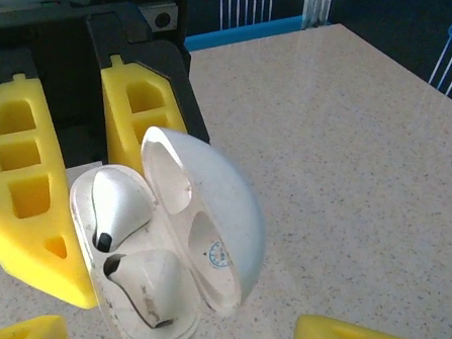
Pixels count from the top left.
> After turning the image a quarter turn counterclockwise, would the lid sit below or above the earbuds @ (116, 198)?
above
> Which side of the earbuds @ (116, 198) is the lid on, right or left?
right
